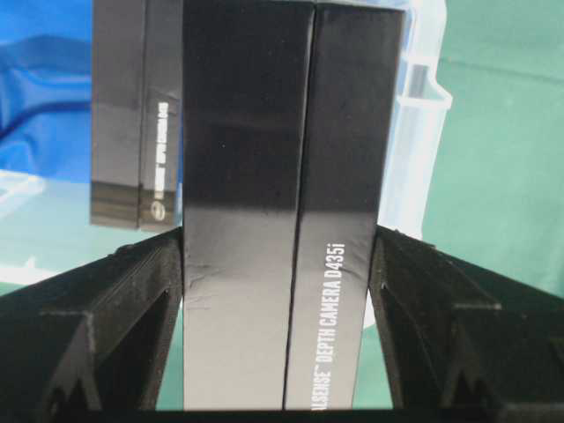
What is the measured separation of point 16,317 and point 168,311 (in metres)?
0.053

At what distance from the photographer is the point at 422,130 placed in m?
0.288

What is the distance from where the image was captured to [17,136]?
17.48 inches

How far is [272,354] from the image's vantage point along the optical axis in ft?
0.521

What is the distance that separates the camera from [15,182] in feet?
1.498

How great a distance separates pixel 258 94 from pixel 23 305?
0.216ft

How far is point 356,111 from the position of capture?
5.21 inches

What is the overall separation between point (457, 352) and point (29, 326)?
2.65 inches

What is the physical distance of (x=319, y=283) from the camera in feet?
0.485

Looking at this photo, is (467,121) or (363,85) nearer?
(363,85)

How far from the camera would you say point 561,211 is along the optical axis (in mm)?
458

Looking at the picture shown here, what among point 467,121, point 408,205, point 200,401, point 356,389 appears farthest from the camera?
point 356,389

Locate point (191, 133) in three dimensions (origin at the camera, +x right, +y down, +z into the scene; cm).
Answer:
(-2.0, -1.9, 13.0)

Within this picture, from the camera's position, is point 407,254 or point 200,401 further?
point 200,401

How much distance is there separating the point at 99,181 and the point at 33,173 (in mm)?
129

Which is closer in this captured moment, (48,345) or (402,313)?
(48,345)

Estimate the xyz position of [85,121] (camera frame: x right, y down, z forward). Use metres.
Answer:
(-0.147, -0.075, 0.437)

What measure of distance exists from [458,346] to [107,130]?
11.62 inches

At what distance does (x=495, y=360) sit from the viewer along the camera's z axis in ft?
0.263

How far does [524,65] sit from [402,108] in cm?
19.5

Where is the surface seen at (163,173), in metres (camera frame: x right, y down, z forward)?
(-0.071, -0.028, 0.352)

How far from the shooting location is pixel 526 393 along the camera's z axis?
0.257ft

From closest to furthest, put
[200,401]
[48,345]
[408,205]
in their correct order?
[48,345]
[200,401]
[408,205]
